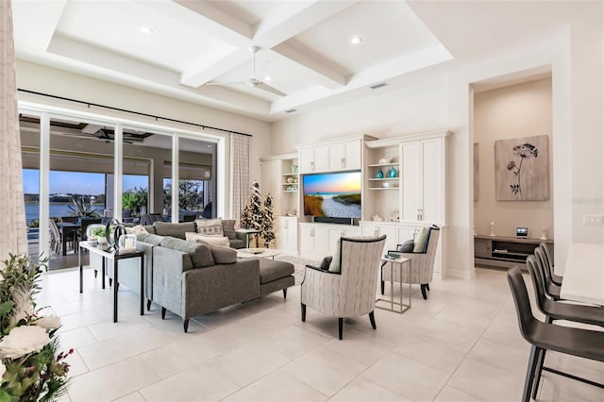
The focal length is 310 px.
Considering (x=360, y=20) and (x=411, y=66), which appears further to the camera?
(x=411, y=66)

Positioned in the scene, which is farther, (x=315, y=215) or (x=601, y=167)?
(x=315, y=215)

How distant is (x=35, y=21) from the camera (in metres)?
3.65

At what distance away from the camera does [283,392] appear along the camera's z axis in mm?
2098

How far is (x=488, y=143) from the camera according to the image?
6.11 m

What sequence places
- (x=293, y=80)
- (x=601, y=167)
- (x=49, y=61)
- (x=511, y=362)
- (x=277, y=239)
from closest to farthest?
(x=511, y=362)
(x=601, y=167)
(x=49, y=61)
(x=293, y=80)
(x=277, y=239)

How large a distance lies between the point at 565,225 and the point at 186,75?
6325 millimetres

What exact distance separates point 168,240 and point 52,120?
151 inches

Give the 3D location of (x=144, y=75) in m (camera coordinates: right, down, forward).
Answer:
(-2.68, -2.14, 5.32)

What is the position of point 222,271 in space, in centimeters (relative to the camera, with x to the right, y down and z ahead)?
(-84, 74, 328)

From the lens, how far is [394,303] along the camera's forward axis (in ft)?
12.6

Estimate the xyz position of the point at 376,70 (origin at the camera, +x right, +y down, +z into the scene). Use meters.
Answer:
(1.30, -2.30, 5.48)

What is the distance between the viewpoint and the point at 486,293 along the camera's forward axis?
4.29 meters

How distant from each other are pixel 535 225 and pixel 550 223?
218 millimetres

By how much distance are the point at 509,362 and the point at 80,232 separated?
6.58 m

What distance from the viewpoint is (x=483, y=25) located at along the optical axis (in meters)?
3.88

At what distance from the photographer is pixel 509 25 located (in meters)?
3.90

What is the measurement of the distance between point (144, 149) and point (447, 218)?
605 centimetres

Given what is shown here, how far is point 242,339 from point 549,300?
258 cm

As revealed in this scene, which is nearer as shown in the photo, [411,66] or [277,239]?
[411,66]

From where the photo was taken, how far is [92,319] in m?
3.36

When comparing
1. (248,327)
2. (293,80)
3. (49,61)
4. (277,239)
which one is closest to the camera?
(248,327)

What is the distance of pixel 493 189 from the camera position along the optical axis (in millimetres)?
6090
